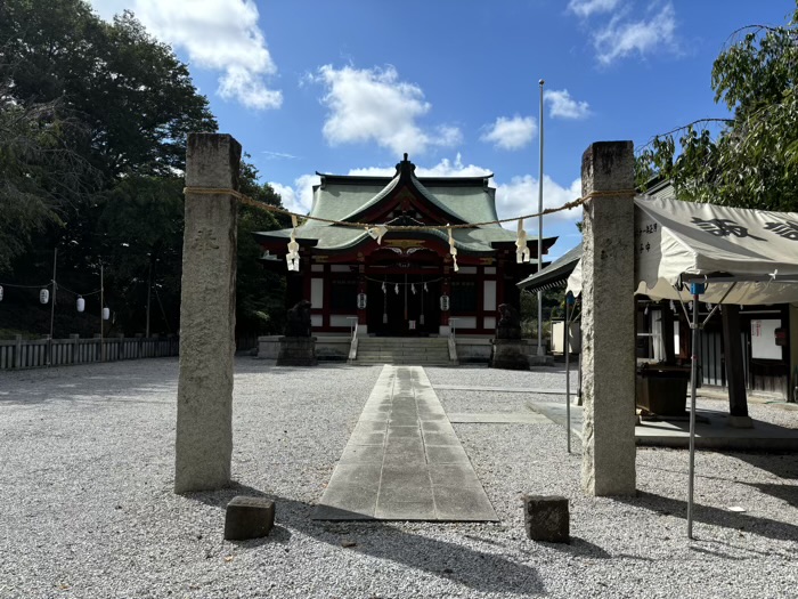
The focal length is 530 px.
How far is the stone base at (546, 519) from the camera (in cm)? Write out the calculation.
Edges: (546, 495), (546, 542)
Actual span ~ 29.4 cm
Apparent span = 542 - 495 = 47 px
Depth = focal length * actual span / apparent span = 530 * 29.4 / 47 = 331.5 cm
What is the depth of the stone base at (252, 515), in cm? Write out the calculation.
Edges: (224, 518), (275, 518)
Actual span ~ 31.3 cm
Apparent span = 275 - 224 = 51 px
Depth = focal length * actual span / apparent span = 530 * 31.3 / 51 = 325.3 cm
